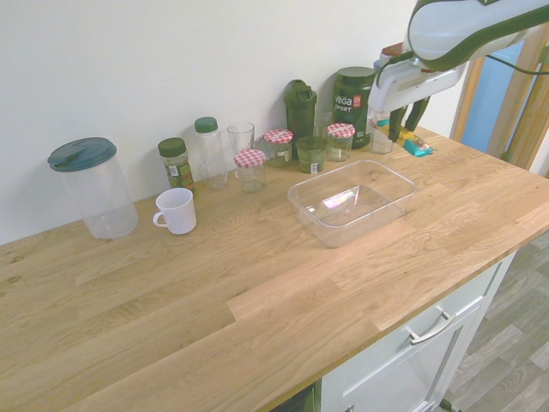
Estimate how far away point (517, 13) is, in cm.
33.1
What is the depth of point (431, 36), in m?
0.40
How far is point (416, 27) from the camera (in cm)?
41.3
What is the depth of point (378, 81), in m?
0.55
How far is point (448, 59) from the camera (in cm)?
40.5
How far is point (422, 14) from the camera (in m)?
0.40
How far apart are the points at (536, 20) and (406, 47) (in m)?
0.24
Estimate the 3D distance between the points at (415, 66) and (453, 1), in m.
0.18
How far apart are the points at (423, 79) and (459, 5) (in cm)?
22.3
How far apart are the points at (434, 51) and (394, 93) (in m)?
0.16
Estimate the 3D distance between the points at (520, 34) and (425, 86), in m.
0.18
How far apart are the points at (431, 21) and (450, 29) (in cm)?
2.6
